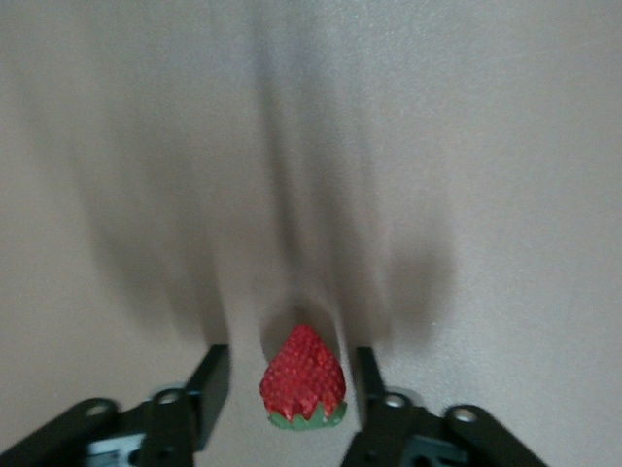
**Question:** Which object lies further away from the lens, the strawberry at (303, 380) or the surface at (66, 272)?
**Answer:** surface at (66, 272)

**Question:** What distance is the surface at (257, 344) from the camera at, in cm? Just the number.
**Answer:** 15.3

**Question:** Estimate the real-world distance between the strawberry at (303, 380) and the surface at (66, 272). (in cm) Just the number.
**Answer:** 11.0

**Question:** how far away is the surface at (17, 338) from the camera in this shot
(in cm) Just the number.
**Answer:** 16.5

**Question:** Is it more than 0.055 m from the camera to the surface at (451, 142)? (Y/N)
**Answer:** Y

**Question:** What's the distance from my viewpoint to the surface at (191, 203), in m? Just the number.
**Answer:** 0.146

